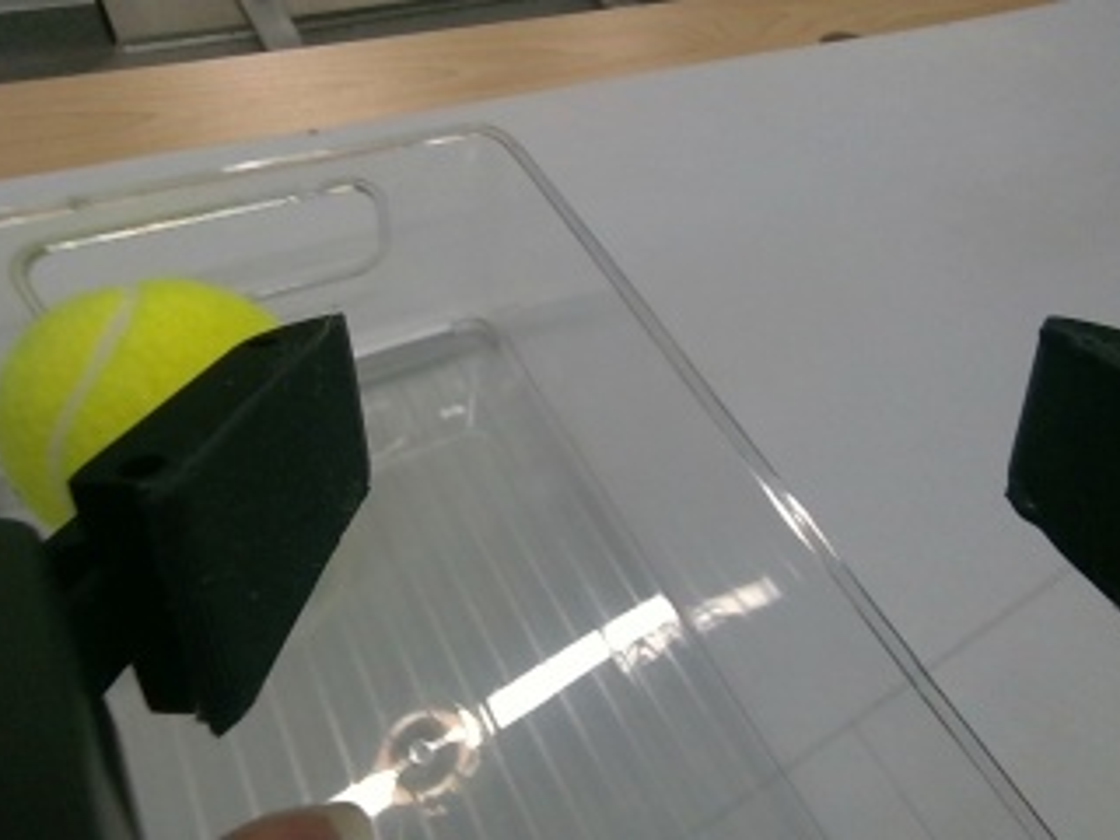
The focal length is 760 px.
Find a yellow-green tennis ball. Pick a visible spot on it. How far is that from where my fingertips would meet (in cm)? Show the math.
Where the fingertips would meet: pixel (674, 387), depth ~ 10.8 cm
Yellow-green tennis ball: pixel (127, 341), depth ~ 15.4 cm
Forward = object depth - fingertip depth = 15.4 - 10.8 = 4.6 cm
Right of the fingertips ~ -11.0 cm
Down from the fingertips ~ -1.2 cm
Distance = sqrt(forward**2 + right**2 + down**2) = sqrt(4.6**2 + (-11.0)**2 + (-1.2)**2) = 12.0 cm
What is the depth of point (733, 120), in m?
0.376
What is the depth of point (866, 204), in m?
0.352
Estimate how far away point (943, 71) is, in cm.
45.2
